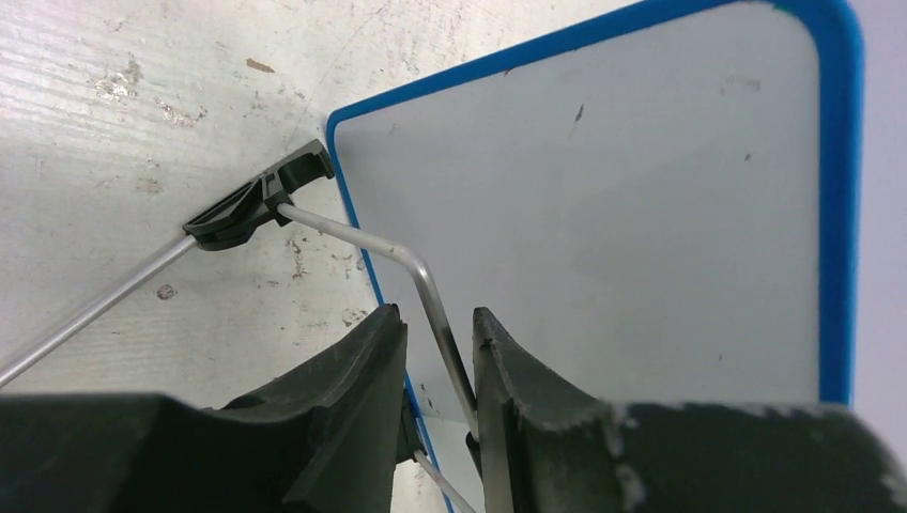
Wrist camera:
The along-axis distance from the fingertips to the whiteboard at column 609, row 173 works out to 2.6 centimetres.
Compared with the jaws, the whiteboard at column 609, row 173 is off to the right.
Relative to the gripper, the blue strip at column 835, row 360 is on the right.
